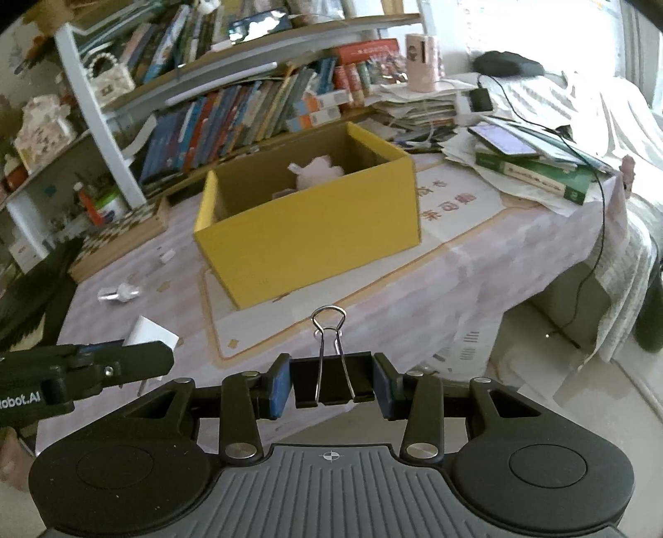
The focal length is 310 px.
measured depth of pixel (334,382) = 128 millimetres
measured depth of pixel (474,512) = 36 millimetres
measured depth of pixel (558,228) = 382 millimetres
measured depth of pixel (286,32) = 567 millimetres
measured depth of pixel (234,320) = 351 millimetres
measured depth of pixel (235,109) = 705 millimetres
